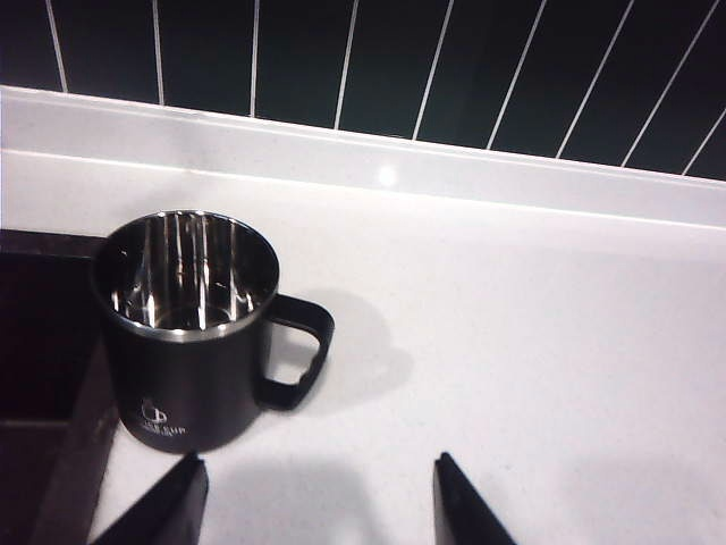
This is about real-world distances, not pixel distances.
pixel (x=471, y=226)–pixel (x=296, y=133) distance: 191 millimeters
pixel (x=296, y=133) camera depth: 475 millimeters
pixel (x=649, y=87) observed depth: 494 millimeters
